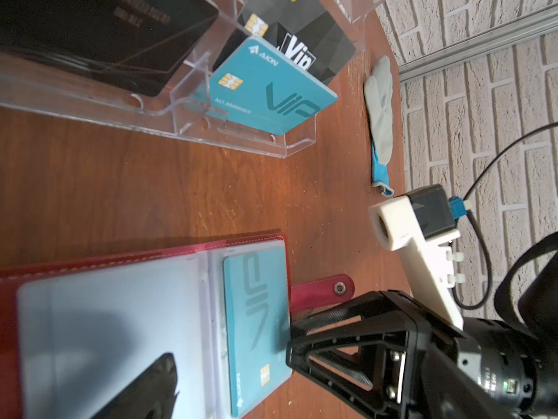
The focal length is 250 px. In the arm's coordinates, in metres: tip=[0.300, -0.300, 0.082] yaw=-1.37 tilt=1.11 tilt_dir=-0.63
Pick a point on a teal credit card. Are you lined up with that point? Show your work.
Teal credit card: at (254, 272)
Spot straight below the gripper: (199, 340)
Error right in the picture ≈ 0.034 m
Error up in the picture ≈ 0.031 m
Picture right, in the arm's axes = (cos(yaw), sin(yaw)) = (cos(-1.37), sin(-1.37)) = (0.199, -0.980)
Picture up, in the arm's axes = (-sin(yaw), cos(yaw)) = (0.980, 0.199)
Move = error right · picture right + error up · picture up = 0.034 · (0.199, -0.980) + 0.031 · (0.980, 0.199) = (0.037, -0.027) m
Goal = tip + move = (0.300, -0.300) + (0.037, -0.027) = (0.337, -0.327) m
Distance to move = √(0.037² + (-0.027)²) = 0.046 m
Lined up (within 0.02 m)? 0.046 ≥ 0.02, so no
